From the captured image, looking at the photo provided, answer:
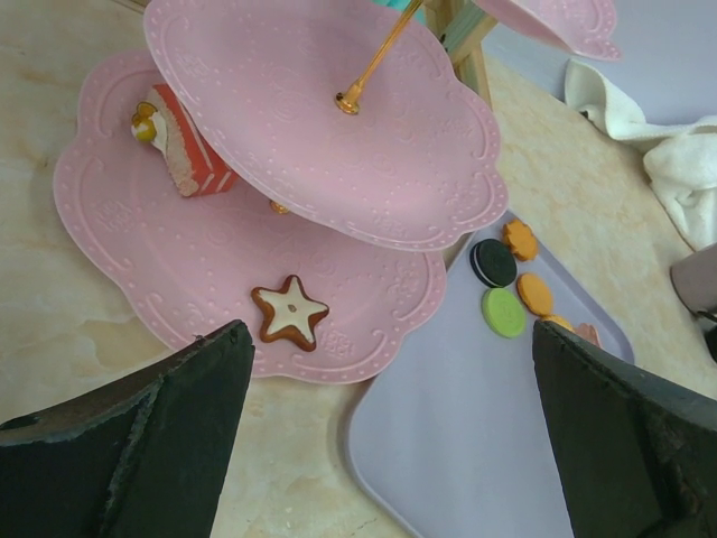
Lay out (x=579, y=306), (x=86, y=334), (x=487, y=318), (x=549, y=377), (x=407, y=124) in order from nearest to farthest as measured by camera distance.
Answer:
(x=549, y=377)
(x=86, y=334)
(x=407, y=124)
(x=487, y=318)
(x=579, y=306)

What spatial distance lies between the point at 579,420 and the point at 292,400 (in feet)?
0.669

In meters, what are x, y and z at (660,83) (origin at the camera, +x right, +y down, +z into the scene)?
(0.444, -0.273, 0.676)

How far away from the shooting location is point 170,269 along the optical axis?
0.895 ft

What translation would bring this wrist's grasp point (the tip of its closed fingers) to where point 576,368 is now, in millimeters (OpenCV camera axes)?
(41, 4, -38)

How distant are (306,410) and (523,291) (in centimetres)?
23.8

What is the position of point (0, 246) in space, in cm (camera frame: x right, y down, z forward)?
(-17.3, -1.1, 24.4)

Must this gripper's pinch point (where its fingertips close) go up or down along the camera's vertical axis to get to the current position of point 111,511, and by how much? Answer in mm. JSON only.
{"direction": "down", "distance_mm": 18}

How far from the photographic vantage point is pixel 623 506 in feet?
0.289

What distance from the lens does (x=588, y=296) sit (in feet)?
1.574

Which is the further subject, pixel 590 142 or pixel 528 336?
pixel 590 142

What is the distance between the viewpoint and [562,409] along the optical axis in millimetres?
119

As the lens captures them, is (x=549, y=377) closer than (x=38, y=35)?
Yes

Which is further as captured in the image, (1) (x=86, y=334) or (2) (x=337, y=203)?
(1) (x=86, y=334)

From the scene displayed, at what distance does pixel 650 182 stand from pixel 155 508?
82.6cm

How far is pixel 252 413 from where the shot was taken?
0.895 ft

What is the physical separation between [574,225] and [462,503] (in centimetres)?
36.0

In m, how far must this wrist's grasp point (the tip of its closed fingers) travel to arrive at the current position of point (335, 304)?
0.178

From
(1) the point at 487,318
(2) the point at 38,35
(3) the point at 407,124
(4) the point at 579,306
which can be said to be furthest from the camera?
(4) the point at 579,306

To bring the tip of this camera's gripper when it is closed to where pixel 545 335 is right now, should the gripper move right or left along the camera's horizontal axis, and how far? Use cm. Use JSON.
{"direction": "right", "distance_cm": 4.3}

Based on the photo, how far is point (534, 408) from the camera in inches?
15.14

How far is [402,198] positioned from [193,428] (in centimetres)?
16.7

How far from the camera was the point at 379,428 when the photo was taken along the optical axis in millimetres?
306

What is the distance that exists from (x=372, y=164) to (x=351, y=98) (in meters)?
0.038

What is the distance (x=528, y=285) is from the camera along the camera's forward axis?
43.7 cm

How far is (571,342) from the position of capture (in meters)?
0.117

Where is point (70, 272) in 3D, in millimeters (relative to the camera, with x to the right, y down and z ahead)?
(-146, 2, 254)
